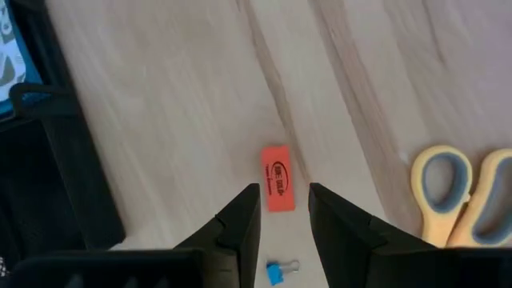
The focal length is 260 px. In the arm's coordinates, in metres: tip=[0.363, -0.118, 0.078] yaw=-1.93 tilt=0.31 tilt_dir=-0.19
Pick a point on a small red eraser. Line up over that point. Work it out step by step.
Small red eraser: at (278, 190)
Going straight down, the gripper lands at: (278, 168)
Offset right in the picture ≈ 0.001 m
Offset up in the picture ≈ -0.016 m
Picture right, in the arm's axes = (cos(yaw), sin(yaw)) = (cos(-1.93), sin(-1.93)) = (-0.352, -0.936)
Picture up, in the arm's axes = (-sin(yaw), cos(yaw)) = (0.936, -0.352)
Move = offset right × picture right + offset up × picture up = 0.001 × (-0.352, -0.936) + (-0.016) × (0.936, -0.352) = (-0.015, 0.005) m
Goal = tip + move = (0.363, -0.118) + (-0.015, 0.005) = (0.348, -0.113) m
Distance to move = √((-0.015)² + 0.005²) = 0.016 m
Lined up already (within 0.02 m)? 0.016 < 0.02, so yes
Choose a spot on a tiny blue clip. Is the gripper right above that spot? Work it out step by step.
Tiny blue clip: at (278, 271)
Going straight down, the gripper lands at: (278, 168)
Offset right in the picture ≈ 0.001 m
Offset up in the picture ≈ -0.081 m
Picture right, in the arm's axes = (cos(yaw), sin(yaw)) = (cos(-1.93), sin(-1.93)) = (-0.352, -0.936)
Picture up, in the arm's axes = (-sin(yaw), cos(yaw)) = (0.936, -0.352)
Move = offset right × picture right + offset up × picture up = 0.001 × (-0.352, -0.936) + (-0.081) × (0.936, -0.352) = (-0.076, 0.028) m
Goal = tip + move = (0.363, -0.118) + (-0.076, 0.028) = (0.287, -0.090) m
Distance to move = √((-0.076)² + 0.028²) = 0.081 m
Lined up (within 0.02 m)? 0.081 ≥ 0.02, so no
